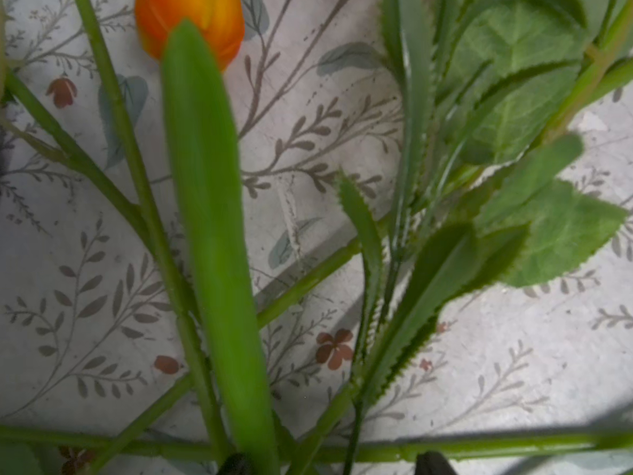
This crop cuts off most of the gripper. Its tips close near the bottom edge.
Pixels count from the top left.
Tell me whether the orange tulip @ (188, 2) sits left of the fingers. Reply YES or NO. YES.
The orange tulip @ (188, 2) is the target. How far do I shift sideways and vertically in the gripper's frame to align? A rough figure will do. It's 4 cm left and 10 cm up.
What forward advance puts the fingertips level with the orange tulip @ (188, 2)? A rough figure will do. 6 cm from the fingertips.
